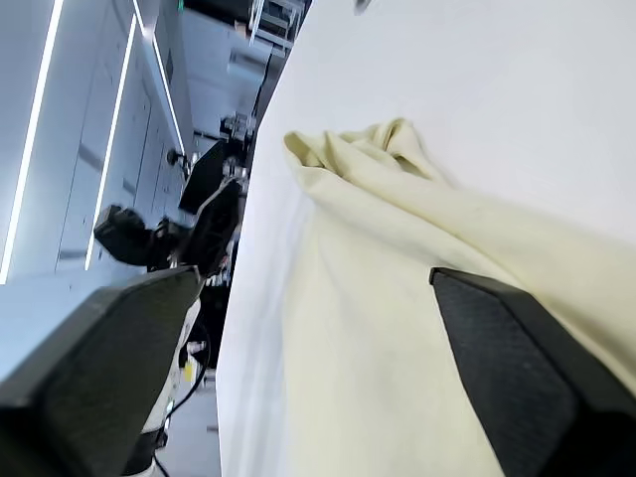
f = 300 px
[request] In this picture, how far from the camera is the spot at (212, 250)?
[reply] 287 mm
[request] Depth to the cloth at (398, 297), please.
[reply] 133 mm
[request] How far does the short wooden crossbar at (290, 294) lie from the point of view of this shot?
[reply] I don't see the short wooden crossbar anywhere in the frame.
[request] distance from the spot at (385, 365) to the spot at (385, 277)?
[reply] 40 mm
